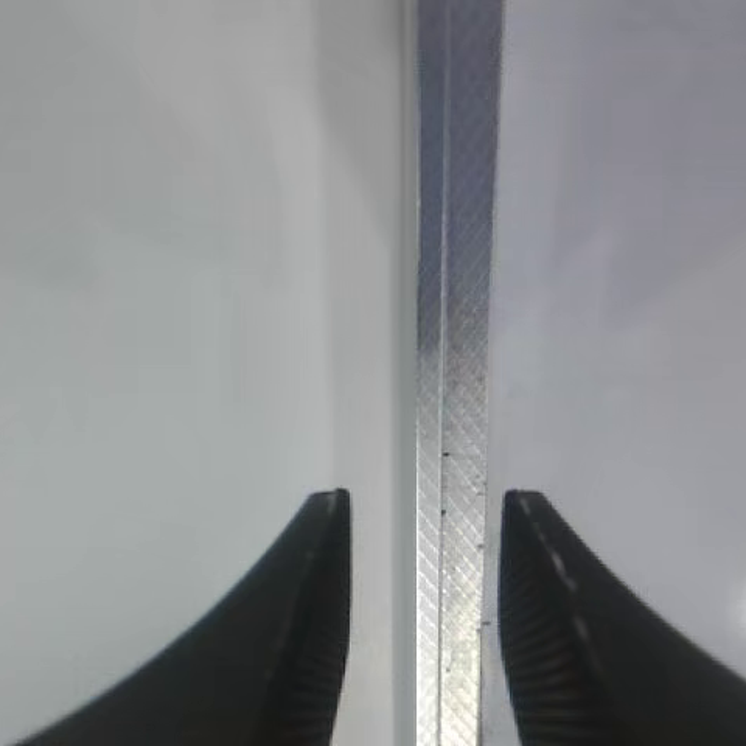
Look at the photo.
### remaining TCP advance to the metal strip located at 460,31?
In the pointing direction, the distance still to close between the jaws and the metal strip located at 460,31 is 7.1 centimeters.

